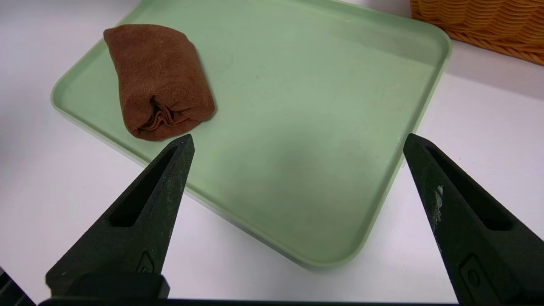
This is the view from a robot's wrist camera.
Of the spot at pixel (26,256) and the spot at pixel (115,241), the spot at pixel (26,256) is lower.
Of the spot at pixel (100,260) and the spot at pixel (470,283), the spot at pixel (470,283) is lower.
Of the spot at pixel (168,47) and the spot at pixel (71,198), the spot at pixel (168,47) is higher.
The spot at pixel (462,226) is 15 centimetres above the table.
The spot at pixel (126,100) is 6 centimetres above the table.
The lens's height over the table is 23 centimetres.
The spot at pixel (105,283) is 17 centimetres above the table.
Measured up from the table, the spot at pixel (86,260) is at 17 centimetres.
